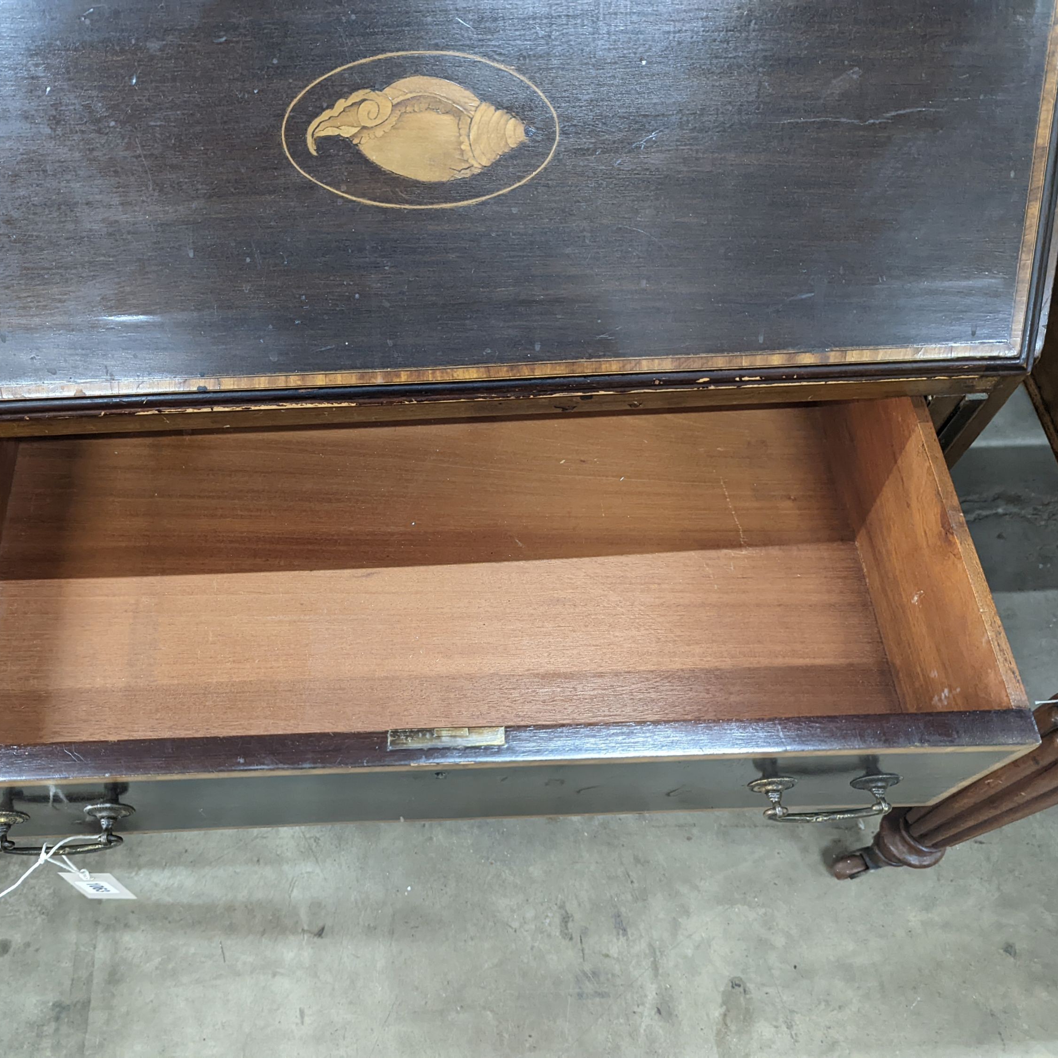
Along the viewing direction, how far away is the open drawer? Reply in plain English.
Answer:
Maybe 80.3 centimeters.
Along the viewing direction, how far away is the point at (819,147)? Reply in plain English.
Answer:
Maybe 65.1 centimeters.
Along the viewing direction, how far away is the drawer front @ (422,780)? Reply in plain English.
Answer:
Maybe 65.7 centimeters.
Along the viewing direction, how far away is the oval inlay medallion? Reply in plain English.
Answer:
Maybe 64.8 centimeters.
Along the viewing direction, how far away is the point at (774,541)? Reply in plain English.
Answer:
Maybe 84.2 centimeters.
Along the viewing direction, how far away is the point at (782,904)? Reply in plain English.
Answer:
Maybe 97.9 centimeters.
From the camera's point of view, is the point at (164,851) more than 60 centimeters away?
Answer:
yes
